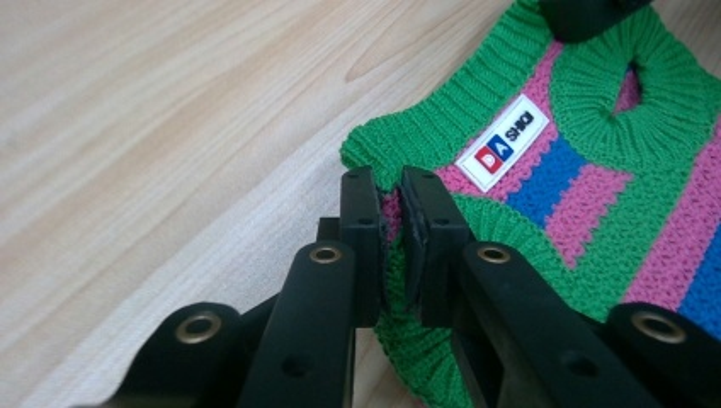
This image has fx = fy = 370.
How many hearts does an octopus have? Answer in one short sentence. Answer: An octopus has three hearts.
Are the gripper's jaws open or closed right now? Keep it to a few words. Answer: Closed, or nearly so
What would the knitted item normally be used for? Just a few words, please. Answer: Wearing as clothing
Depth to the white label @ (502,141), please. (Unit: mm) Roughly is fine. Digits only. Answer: 121
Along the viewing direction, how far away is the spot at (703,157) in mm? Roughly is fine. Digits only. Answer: 117
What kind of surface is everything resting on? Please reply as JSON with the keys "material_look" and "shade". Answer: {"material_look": "wood grain", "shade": "light"}
